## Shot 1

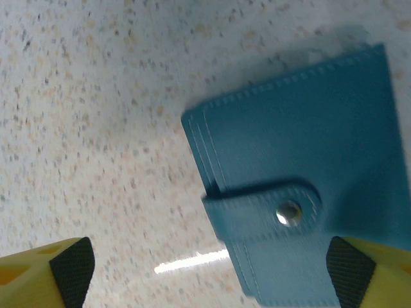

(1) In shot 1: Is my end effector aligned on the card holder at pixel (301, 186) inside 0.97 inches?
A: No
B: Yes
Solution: A
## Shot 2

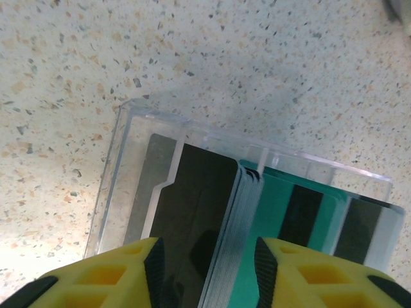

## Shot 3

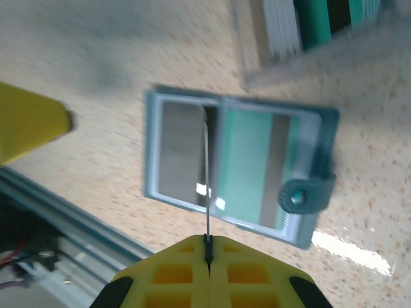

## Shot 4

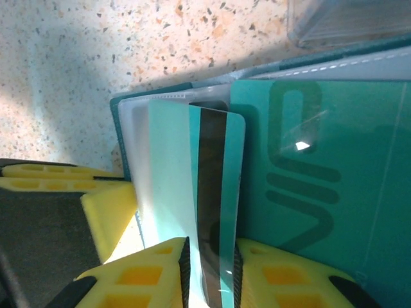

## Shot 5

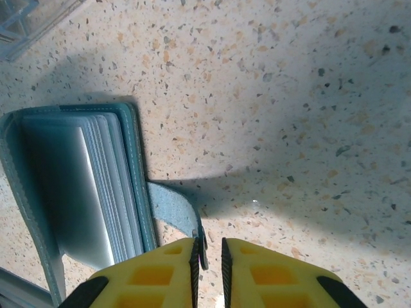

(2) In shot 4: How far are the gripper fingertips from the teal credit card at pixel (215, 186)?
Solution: 1 inch
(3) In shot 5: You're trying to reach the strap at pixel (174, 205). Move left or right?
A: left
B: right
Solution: A
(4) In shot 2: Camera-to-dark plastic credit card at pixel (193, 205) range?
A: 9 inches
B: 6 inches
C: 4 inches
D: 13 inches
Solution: C
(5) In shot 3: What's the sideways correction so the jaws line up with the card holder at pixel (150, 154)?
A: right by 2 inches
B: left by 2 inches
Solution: B
